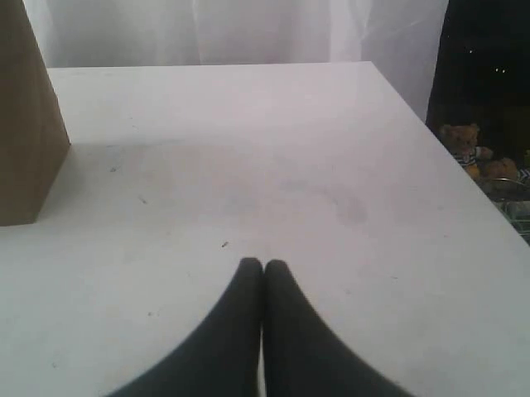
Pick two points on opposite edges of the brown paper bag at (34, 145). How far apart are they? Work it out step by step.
Physical span ≈ 17.0 cm
Edge pixels: (34, 39), (34, 221)
Span in pixels = 221 − 39 = 182 px
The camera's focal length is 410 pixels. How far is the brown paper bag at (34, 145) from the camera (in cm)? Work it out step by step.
Depth = focal length × physical span ÷ span in pixels = 410 × 17.0 ÷ 182 = 38.3 cm
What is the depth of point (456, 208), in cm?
39.8
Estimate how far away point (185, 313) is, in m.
0.297
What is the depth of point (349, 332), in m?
0.286
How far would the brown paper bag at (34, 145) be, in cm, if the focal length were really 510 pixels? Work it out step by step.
Depth = focal length × physical span ÷ span in pixels = 510 × 17.0 ÷ 182 = 47.6 cm
